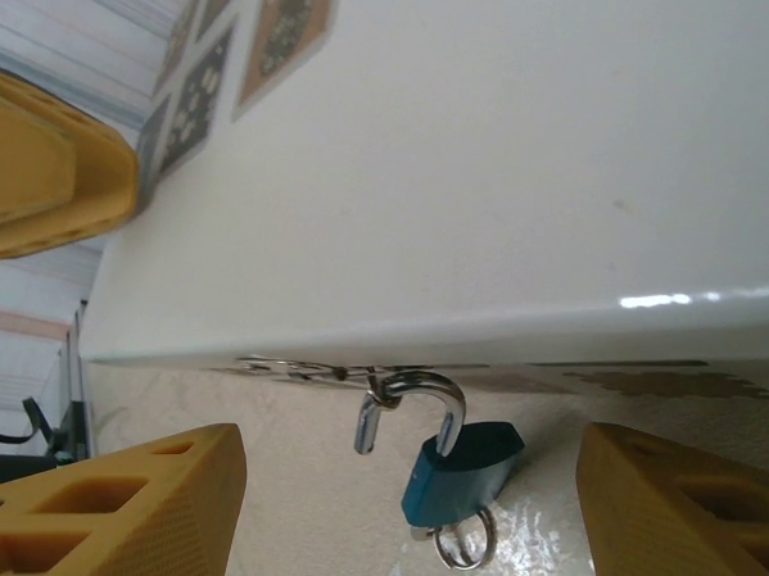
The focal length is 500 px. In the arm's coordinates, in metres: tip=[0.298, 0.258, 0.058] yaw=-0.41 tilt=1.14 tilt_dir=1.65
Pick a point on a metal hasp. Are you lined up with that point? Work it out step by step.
Metal hasp: pixel (432, 386)
Going straight down, the gripper lands at: (500, 466)
Error right in the image ≈ 0.010 m (as if seen from straight overhead; perspective puts the point's pixel left of the landing spot)
Error up in the image ≈ 0.011 m
Image right, in the arm's axes = (cos(yaw), sin(yaw)) = (cos(-0.41), sin(-0.41)) = (0.917, -0.399)
Image up, in the arm's axes = (-sin(yaw), cos(yaw)) = (0.399, 0.917)
Move = error right * image right + error up * image up = 0.010 * (0.917, -0.399) + 0.011 * (0.399, 0.917) = (0.014, 0.006) m
Goal = tip + move = (0.298, 0.258) + (0.014, 0.006) = (0.312, 0.264) m
Distance to move = sqrt(0.014^2 + 0.006^2) = 0.015 m
Lined up (within 0.02 m)? 0.015 < 0.02, so yes
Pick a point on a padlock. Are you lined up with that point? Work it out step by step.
Padlock: pixel (449, 486)
Going straight down, the gripper lands at: (500, 466)
Error right in the image ≈ -0.009 m
Error up in the image ≈ -0.004 m
Image right, in the arm's axes = (cos(yaw), sin(yaw)) = (cos(-0.41), sin(-0.41)) = (0.917, -0.399)
Image up, in the arm's axes = (-sin(yaw), cos(yaw)) = (0.399, 0.917)
Move = error right * image right + error up * image up = -0.009 * (0.917, -0.399) + (-0.004) * (0.399, 0.917) = (-0.010, 0.000) m
Goal = tip + move = (0.298, 0.258) + (-0.010, 0.000) = (0.288, 0.258) m
Distance to move = sqrt((-0.010)^2 + 0.000^2) = 0.010 m
Lined up (within 0.02 m)? 0.010 < 0.02, so yes
